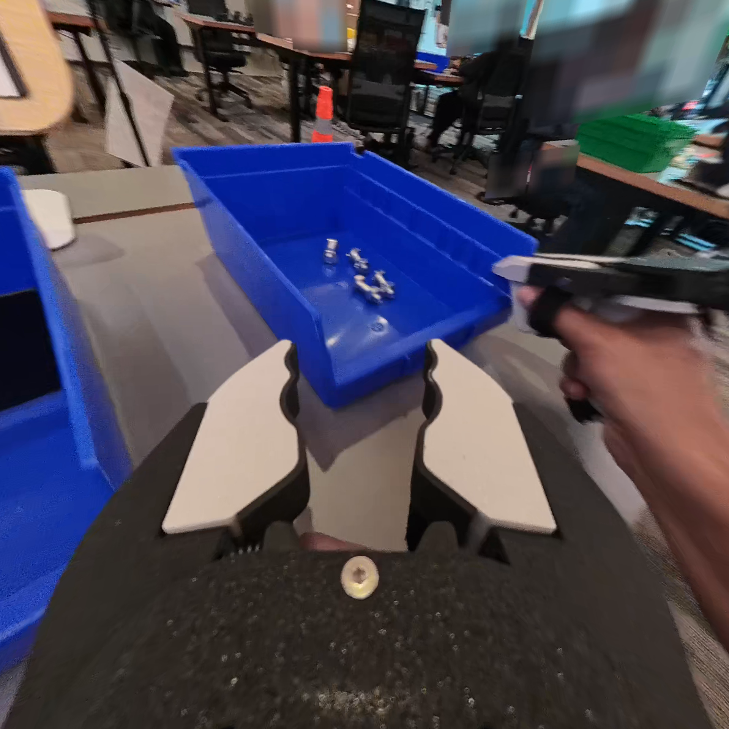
If I'm looking through this camera, how far away is the point at <385, 89>, in inches?
The camera is 87.6 inches from the point at <385, 89>.
What's the distance from my viewpoint to the point at <251, 641>, in inches?
That's 1.7 inches.
I'd like the distance from the camera to the point at <313, 486>. (in inches)
Its depth is about 7.9 inches.
Distance between the point at <385, 89> and the point at <87, 501> please
(in inches)
They're about 115.5 inches apart.
whats closer to the camera the point at <87, 501> or the point at <351, 112>
The point at <87, 501>, it seems.
Report the depth value at the point at <584, 506>. (in inches)
It's about 2.5 inches away.
how far away is the point at <685, 183> from the camera in this shot
(in inches)
40.9 inches, roughly.
